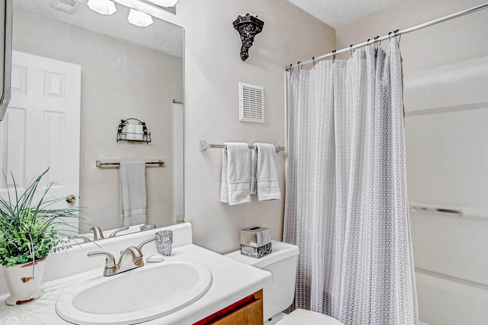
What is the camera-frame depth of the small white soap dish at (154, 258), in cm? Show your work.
Opposite edges: (145, 258), (164, 258)
Real size across the view ≈ 7.7 cm
Size in the image = 164 - 145 = 19 px
Focal length ≈ 270 px
Depth = focal length × real size / size in the image = 270 × 7.7 / 19 = 109.4 cm
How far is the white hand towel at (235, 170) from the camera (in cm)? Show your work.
Opposite edges: (235, 142), (235, 205)
Real size across the view ≈ 34.6 cm
Size in the image = 205 - 142 = 63 px
Depth = focal length × real size / size in the image = 270 × 34.6 / 63 = 148.3 cm
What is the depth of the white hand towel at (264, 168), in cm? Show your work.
Opposite edges: (261, 143), (268, 200)
Real size across the view ≈ 35.3 cm
Size in the image = √((268 - 261)² + (200 - 143)²) = 57 px
Depth = focal length × real size / size in the image = 270 × 35.3 / 57 = 167.2 cm
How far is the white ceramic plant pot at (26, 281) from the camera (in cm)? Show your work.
Opposite edges: (22, 263), (22, 304)
Real size across the view ≈ 12.0 cm
Size in the image = 304 - 263 = 41 px
Depth = focal length × real size / size in the image = 270 × 12.0 / 41 = 79.0 cm
